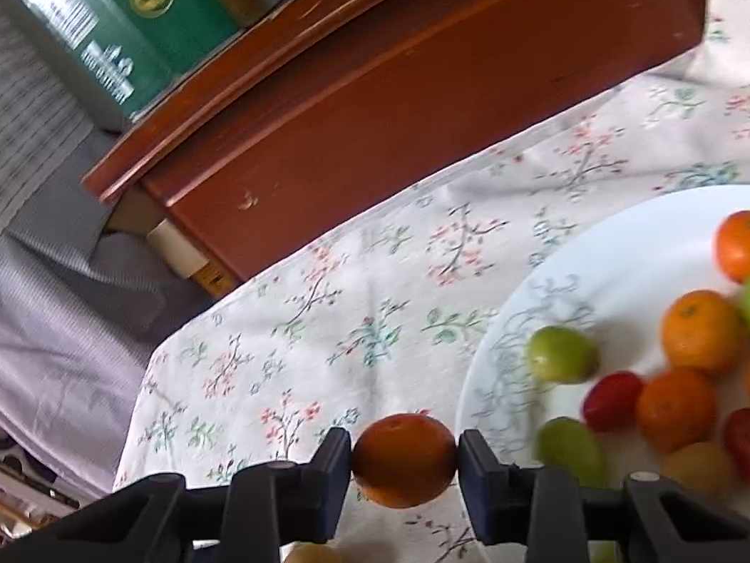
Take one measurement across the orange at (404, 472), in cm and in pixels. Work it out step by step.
Real span ~ 2.6 cm
Edges: (404, 413), (404, 509)
Span in the image = 509 - 413 = 96 px
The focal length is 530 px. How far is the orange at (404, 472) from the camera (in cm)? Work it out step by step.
Distance from the camera = focal length * real span / span in the image = 530 * 2.6 / 96 = 14.4 cm
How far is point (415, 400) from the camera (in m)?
0.264
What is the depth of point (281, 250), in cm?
40.4
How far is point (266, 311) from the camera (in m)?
0.397
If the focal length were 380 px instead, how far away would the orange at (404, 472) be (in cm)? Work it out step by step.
Distance from the camera = focal length * real span / span in the image = 380 * 2.6 / 96 = 10.3 cm
